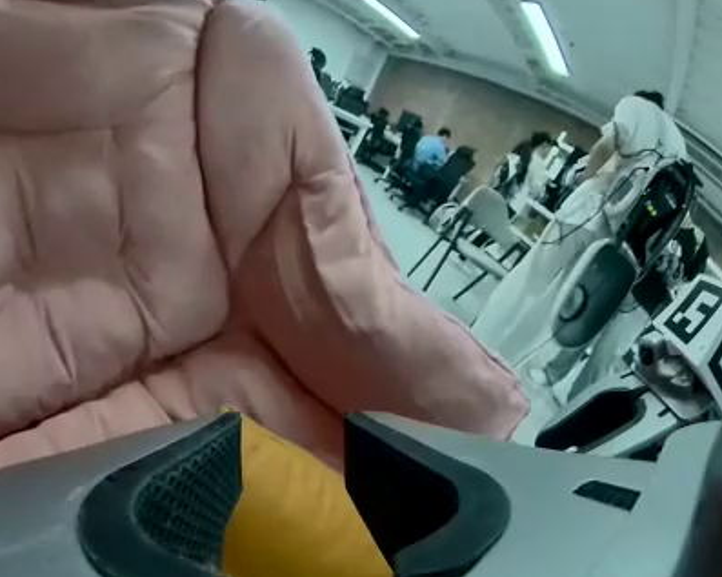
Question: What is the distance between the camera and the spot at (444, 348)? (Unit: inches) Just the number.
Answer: 11.4

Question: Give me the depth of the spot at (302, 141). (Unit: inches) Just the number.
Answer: 12.4

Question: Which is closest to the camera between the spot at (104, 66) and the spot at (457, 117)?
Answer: spot at (104, 66)

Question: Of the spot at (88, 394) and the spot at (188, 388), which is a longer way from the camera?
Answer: spot at (188, 388)

